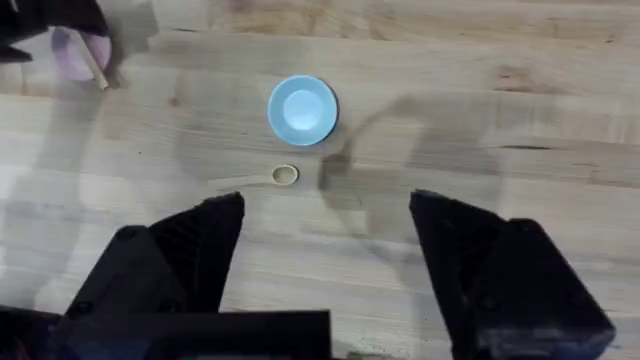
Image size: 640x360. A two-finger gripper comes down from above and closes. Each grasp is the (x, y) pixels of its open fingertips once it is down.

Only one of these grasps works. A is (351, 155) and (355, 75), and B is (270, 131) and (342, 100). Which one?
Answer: B

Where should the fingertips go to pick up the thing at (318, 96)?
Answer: [[293, 149], [314, 72]]

